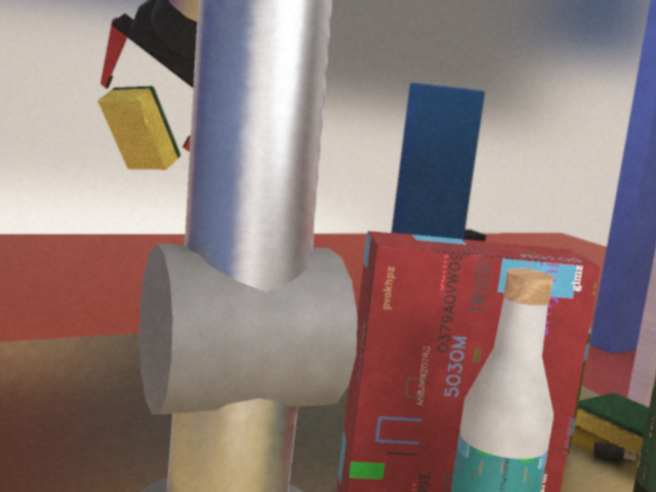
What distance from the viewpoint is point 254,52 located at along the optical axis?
51.6 centimetres

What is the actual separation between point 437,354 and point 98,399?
37.9 cm

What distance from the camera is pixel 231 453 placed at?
0.555 m

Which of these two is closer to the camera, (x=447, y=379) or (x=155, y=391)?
(x=155, y=391)

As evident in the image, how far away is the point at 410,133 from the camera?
8.746 feet

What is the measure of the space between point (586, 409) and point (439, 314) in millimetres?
342

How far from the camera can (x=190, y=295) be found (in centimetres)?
51.9

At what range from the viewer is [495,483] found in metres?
0.560

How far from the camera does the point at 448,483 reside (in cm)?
68.4

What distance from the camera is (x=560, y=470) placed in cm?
69.0

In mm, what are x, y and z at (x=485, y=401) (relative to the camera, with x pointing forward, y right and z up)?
(561, 103, -101)

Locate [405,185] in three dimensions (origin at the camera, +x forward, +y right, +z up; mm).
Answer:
(2692, 241, 190)

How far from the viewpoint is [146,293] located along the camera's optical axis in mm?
589

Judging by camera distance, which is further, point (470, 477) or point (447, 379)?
point (447, 379)

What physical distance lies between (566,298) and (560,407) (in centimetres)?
8.9

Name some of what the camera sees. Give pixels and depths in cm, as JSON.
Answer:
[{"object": "sponge", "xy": [139, 127], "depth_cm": 92.7}, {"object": "plug", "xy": [613, 451], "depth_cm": 84.8}]

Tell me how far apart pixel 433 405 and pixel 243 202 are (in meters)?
0.245
